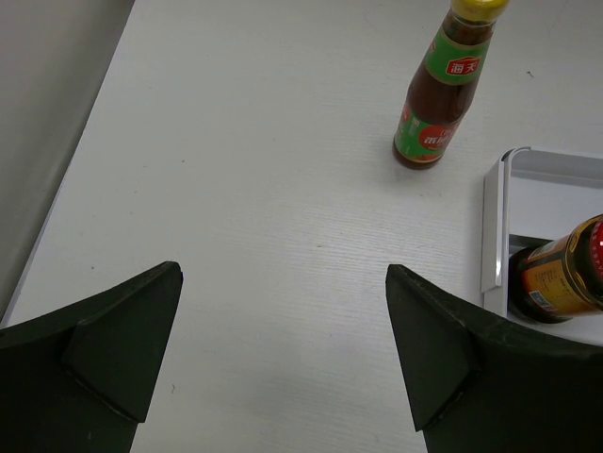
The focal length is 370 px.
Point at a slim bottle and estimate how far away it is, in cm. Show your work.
Position in the image: (445, 80)
Endpoints: (418, 69), (475, 89)
Apparent size = √((475 − 418)² + (89 − 69)²) = 60 px
True size ≈ 4.6 cm
Distance = focal length × true size / apparent size = 370 × 4.6 / 60 = 28.4 cm
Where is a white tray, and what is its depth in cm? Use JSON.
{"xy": [541, 192], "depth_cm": 35.8}
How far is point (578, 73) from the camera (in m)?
0.405
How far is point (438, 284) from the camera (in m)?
0.349
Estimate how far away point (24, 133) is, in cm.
41.6
